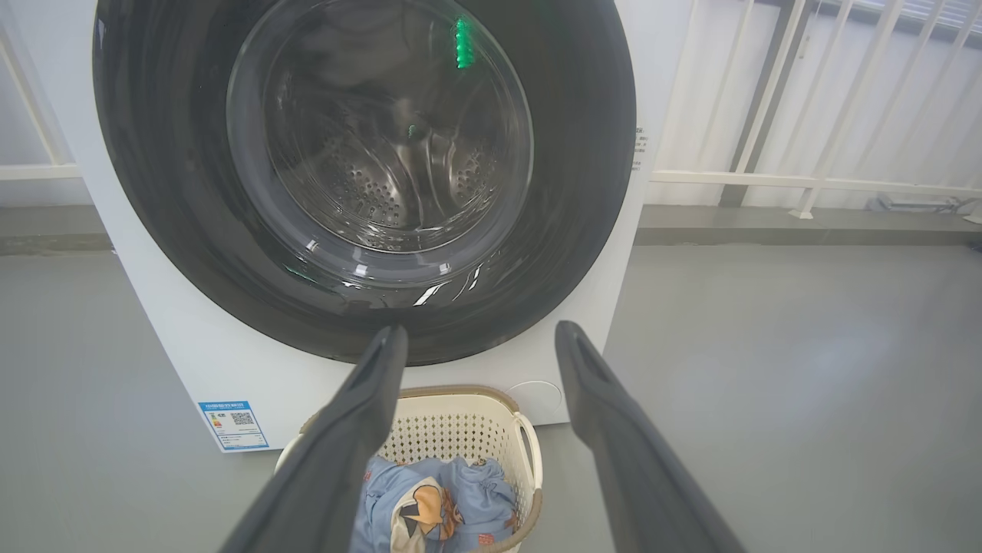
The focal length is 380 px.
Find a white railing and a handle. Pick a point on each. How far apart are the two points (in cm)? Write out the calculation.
White railing: pixel (857, 140), depth ~ 123.0 cm
Handle: pixel (523, 421), depth ~ 47.5 cm
Gap across the image ~ 135.6 cm
Depth gap = 123.0 - 47.5 = 75.5 cm
Distance = sqrt(gap across the image**2 + depth gap**2) = sqrt(135.6**2 + 75.5**2) = 155.2 cm
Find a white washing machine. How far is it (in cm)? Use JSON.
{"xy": [366, 162], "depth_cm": 41.9}
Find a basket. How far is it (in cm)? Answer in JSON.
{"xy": [458, 421], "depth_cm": 54.6}
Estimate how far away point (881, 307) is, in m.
1.015
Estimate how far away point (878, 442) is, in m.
0.637
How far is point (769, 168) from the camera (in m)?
1.314
